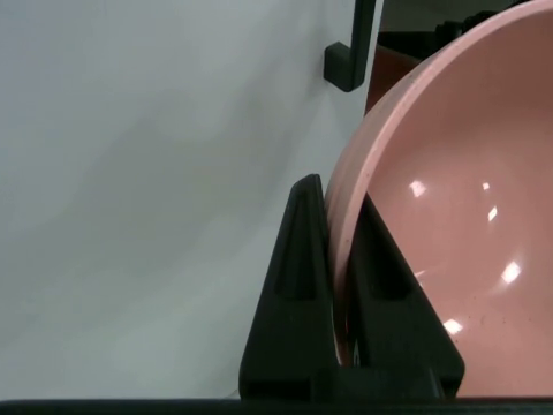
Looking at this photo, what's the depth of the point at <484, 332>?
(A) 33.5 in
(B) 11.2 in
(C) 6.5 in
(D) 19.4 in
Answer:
C
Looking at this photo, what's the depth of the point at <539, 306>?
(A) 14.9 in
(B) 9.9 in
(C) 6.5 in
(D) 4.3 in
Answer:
C
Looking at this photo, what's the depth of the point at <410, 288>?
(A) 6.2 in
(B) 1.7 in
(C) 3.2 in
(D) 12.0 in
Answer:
C
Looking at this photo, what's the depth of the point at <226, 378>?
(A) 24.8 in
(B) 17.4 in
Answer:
B
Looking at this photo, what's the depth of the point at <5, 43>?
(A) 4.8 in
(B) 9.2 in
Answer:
A
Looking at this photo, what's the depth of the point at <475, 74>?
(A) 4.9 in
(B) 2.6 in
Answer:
A
